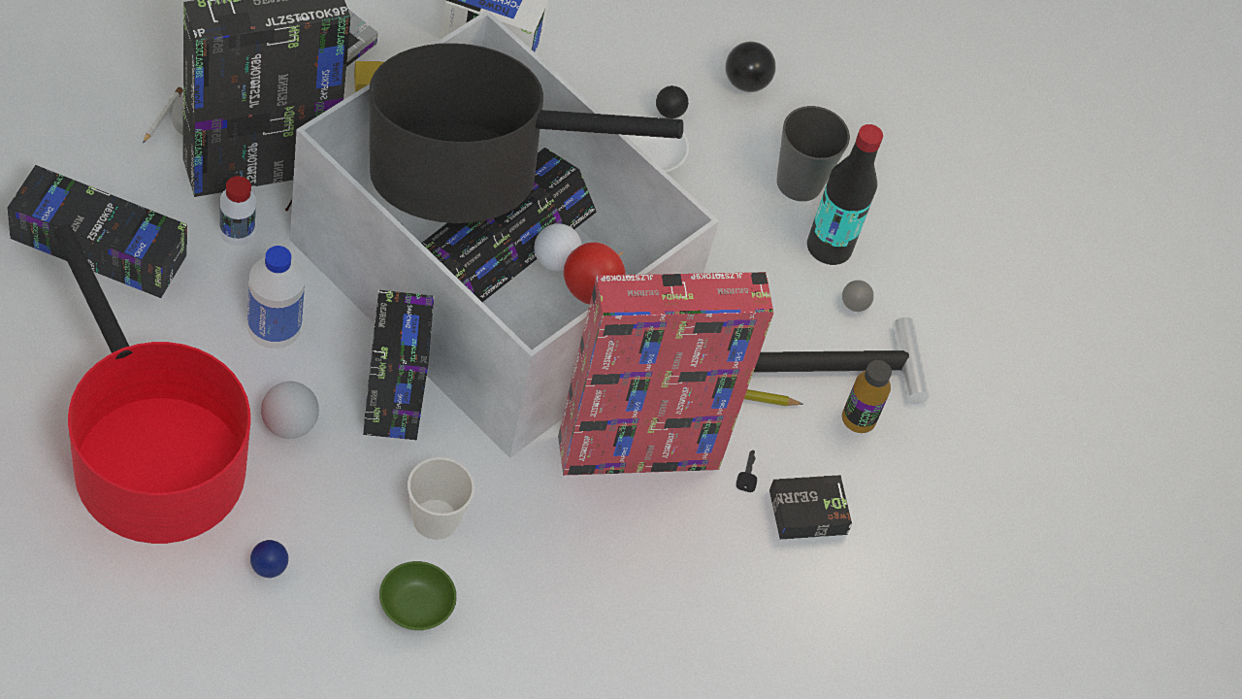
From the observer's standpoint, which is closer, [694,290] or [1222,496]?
[694,290]

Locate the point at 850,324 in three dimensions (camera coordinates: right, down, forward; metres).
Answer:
(0.286, -0.031, 3.140)

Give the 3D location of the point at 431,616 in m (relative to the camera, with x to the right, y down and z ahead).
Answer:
(-0.213, 0.301, 2.828)

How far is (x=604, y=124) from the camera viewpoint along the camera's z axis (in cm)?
284.6

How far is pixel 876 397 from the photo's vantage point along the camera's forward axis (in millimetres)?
2990

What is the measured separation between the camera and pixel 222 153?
3.046 metres

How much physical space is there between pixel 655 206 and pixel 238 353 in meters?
0.526

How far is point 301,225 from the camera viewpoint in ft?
9.970

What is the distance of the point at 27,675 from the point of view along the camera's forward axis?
272.4 centimetres

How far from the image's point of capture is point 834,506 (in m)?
2.959

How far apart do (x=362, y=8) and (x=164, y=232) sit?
0.488m

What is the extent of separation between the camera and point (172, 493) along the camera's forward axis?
2741 mm

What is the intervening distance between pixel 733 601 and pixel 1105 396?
1.900ft

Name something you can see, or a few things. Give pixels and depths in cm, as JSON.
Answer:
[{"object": "ball", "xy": [671, 102], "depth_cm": 324.6}, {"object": "box", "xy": [99, 230], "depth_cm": 297.5}]

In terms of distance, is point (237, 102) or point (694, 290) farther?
point (237, 102)

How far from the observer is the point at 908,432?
3064 millimetres

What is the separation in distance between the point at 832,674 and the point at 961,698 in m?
0.151
